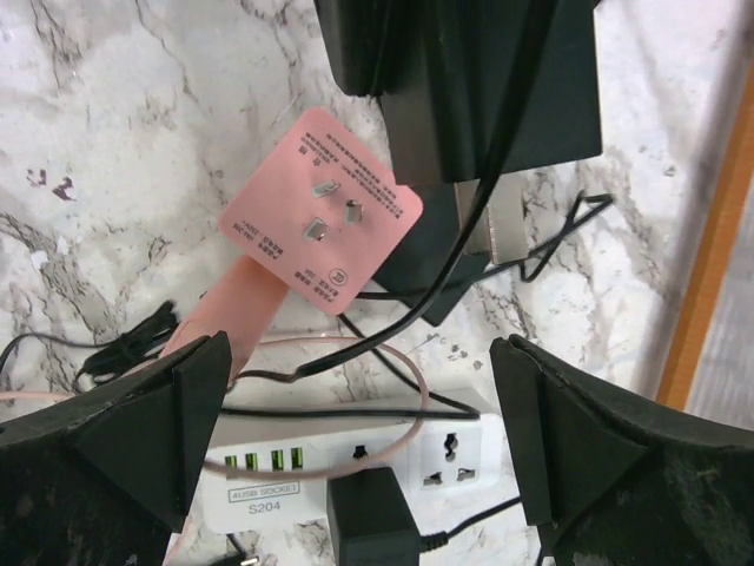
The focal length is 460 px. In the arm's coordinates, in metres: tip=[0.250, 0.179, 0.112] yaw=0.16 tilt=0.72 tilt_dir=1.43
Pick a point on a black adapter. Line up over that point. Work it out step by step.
Black adapter: pixel (372, 527)
Where the gripper would land: (341, 316)
Error right in the picture: about 0.009 m
Error up in the picture: about -0.091 m
Picture right, in the arm's axes = (cos(yaw), sin(yaw)) = (cos(0.16), sin(0.16)) = (0.987, 0.159)
Picture up, in the arm's axes = (-sin(yaw), cos(yaw)) = (-0.159, 0.987)
Move = error right * picture right + error up * picture up = 0.009 * (0.987, 0.159) + (-0.091) * (-0.159, 0.987) = (0.023, -0.088) m
New position = tip + move = (0.250, 0.179) + (0.023, -0.088) = (0.273, 0.091) m
Distance to move = sqrt(0.023^2 + (-0.088)^2) = 0.091 m
Already lined up (within 0.02 m)? 0.091 >= 0.02, so no
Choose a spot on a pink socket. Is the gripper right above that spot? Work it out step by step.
Pink socket: pixel (321, 215)
Where the gripper would land: (341, 316)
Error right in the picture: about -0.008 m
Error up in the picture: about 0.041 m
Picture right, in the arm's axes = (cos(yaw), sin(yaw)) = (cos(0.16), sin(0.16)) = (0.987, 0.159)
Picture up, in the arm's axes = (-sin(yaw), cos(yaw)) = (-0.159, 0.987)
Move = error right * picture right + error up * picture up = -0.008 * (0.987, 0.159) + 0.041 * (-0.159, 0.987) = (-0.014, 0.039) m
New position = tip + move = (0.250, 0.179) + (-0.014, 0.039) = (0.236, 0.218) m
Distance to move = sqrt((-0.014)^2 + 0.039^2) = 0.041 m
Lined up (within 0.02 m)? 0.041 >= 0.02, so no
